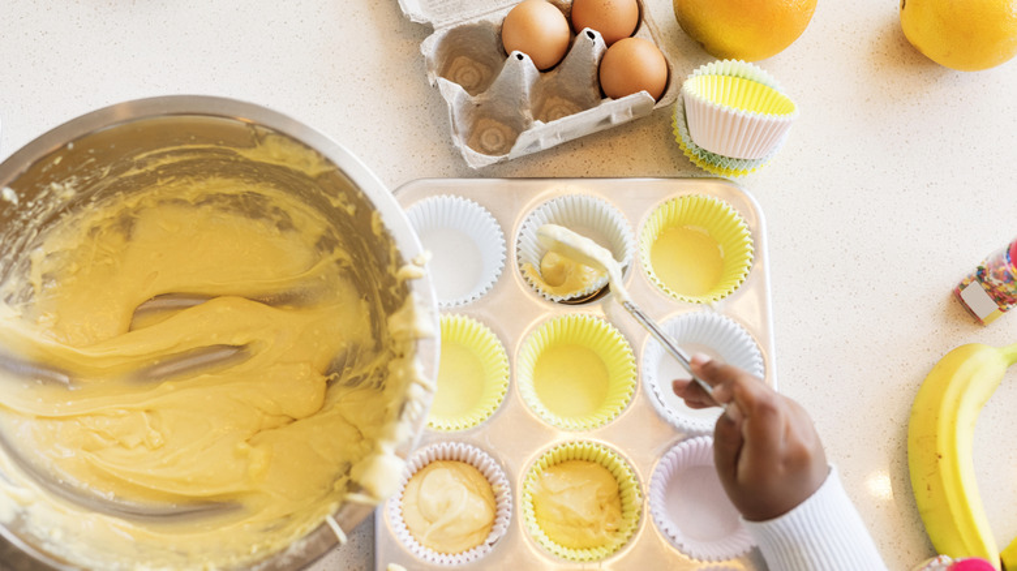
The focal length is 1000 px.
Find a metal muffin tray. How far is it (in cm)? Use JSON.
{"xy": [532, 312], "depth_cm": 60.5}
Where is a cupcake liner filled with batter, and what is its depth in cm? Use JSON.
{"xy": [451, 503], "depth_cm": 57.1}
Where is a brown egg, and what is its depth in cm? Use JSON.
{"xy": [633, 69], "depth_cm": 62.0}
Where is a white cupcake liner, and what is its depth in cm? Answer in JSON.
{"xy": [484, 469], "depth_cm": 58.4}
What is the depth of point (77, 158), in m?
0.505
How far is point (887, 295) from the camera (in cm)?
65.5
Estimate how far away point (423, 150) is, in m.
0.649
